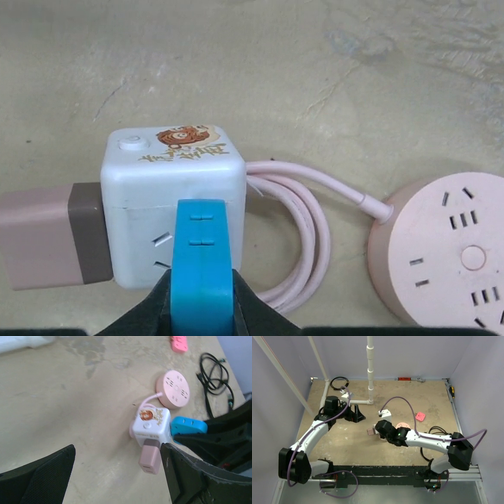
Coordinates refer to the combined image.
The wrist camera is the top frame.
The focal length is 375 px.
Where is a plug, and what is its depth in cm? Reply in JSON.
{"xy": [43, 234], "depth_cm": 14.7}
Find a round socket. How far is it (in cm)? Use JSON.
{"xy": [468, 256], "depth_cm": 21.7}
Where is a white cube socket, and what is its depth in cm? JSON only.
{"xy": [163, 178], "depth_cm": 13.7}
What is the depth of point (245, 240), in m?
0.25
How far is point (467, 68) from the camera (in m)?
0.25
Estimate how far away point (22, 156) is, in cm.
26.2
